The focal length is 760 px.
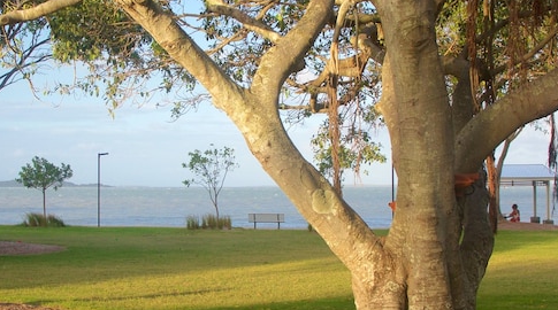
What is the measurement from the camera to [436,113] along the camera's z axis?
16.4 ft

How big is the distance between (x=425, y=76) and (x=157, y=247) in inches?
835

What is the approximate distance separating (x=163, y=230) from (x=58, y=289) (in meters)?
22.8

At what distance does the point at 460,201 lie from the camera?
5748 millimetres

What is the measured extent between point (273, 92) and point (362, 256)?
4.49 feet

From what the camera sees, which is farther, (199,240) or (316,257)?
(199,240)

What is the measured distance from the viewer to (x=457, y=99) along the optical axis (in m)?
6.79

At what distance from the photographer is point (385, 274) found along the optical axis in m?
5.20

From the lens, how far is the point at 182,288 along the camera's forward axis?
14.1 m

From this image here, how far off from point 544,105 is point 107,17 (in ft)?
21.8

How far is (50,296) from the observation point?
1258 cm

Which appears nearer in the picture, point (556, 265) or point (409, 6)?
point (409, 6)

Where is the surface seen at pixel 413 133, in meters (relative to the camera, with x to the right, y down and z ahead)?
(0.89, -0.14, 5.06)

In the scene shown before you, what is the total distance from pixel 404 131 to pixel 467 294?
1342 mm

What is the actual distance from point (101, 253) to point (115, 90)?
13.5m

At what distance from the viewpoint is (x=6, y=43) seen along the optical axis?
28.3ft

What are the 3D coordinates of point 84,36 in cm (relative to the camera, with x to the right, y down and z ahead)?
(-295, -180, 1133)

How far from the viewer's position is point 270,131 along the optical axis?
541cm

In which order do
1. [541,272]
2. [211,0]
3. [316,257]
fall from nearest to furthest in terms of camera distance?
[211,0] → [541,272] → [316,257]

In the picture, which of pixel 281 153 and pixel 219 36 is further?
pixel 219 36

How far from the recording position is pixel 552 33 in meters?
5.56

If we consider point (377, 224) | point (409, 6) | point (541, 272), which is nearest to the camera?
point (409, 6)

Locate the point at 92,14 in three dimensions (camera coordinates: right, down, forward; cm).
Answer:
(-269, -203, 1082)
